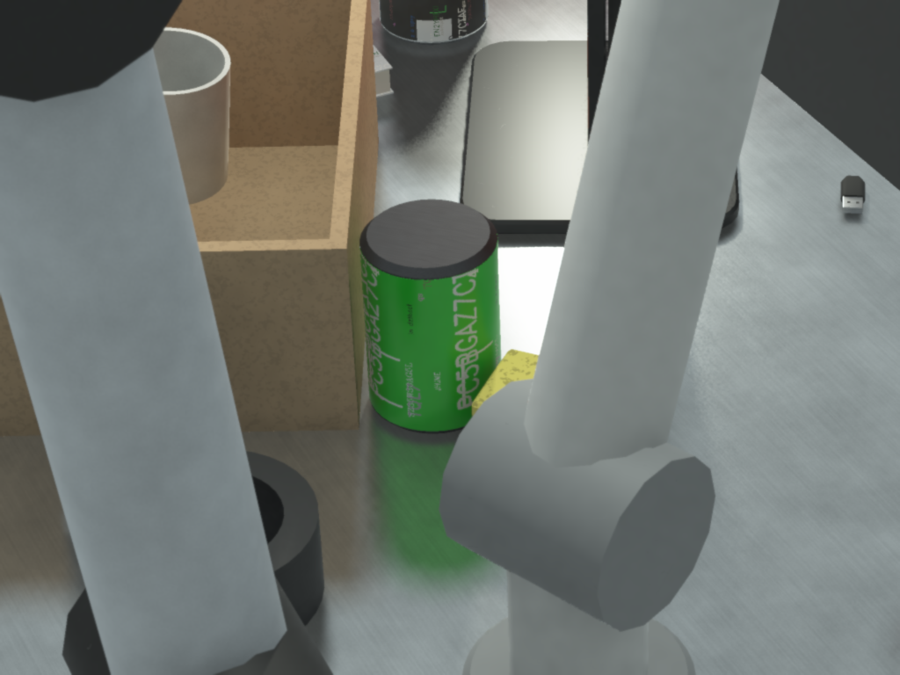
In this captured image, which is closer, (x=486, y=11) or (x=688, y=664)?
(x=688, y=664)

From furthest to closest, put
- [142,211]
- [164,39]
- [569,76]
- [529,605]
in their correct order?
1. [569,76]
2. [164,39]
3. [529,605]
4. [142,211]

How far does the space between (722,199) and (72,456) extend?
1.017 ft

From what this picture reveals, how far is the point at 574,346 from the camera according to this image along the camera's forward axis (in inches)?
46.08

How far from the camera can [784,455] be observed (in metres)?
1.464

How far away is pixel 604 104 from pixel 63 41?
0.326 meters

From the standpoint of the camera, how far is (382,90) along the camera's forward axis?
1.783 meters

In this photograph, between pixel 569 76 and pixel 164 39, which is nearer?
pixel 164 39

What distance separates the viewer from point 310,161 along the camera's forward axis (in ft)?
5.627

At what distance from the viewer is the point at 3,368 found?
1.474 m

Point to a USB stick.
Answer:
[852,194]

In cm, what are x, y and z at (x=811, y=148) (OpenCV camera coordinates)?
(22.7, -11.8, 171.2)

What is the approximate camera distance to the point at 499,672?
4.209 ft

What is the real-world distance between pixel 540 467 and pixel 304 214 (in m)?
0.512

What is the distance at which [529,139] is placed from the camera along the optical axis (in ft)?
5.624

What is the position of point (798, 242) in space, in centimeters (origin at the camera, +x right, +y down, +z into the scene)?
(20.8, -5.7, 162.8)

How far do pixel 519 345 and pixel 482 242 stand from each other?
12.5 cm

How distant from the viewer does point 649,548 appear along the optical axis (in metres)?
1.192
